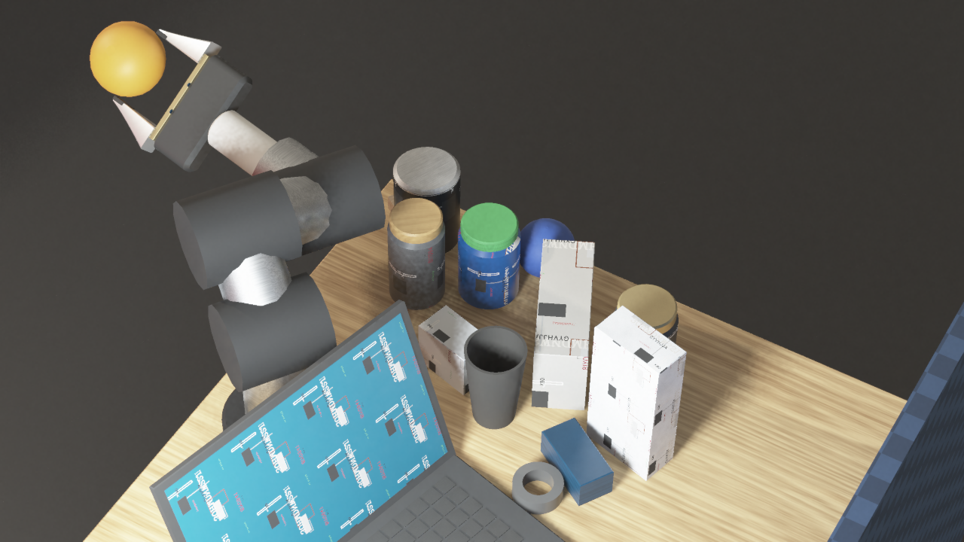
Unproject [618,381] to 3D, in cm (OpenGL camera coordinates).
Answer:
(13.6, -11.0, -214.3)

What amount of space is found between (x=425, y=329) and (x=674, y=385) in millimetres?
293

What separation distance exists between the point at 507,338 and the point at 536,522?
0.194 m

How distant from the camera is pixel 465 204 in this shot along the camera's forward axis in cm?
353.2

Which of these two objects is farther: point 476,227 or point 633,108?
point 633,108

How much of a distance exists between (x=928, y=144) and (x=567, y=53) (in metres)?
0.644

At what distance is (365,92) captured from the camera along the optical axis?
370.6 centimetres

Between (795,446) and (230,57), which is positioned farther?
(230,57)

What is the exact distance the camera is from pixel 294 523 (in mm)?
2088

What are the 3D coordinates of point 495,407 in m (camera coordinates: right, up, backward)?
(0.014, -0.141, -2.220)

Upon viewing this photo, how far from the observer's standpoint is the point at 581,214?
3.520 m

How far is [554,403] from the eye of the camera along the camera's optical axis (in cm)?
226.6

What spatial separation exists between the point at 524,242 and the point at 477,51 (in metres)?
1.466

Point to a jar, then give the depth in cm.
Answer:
(416, 253), 228.6 cm

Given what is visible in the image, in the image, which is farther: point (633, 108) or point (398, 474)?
point (633, 108)

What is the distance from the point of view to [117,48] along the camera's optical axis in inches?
89.81

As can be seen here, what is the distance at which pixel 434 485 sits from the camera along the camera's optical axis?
218.9 cm

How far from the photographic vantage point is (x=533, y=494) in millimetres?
2175
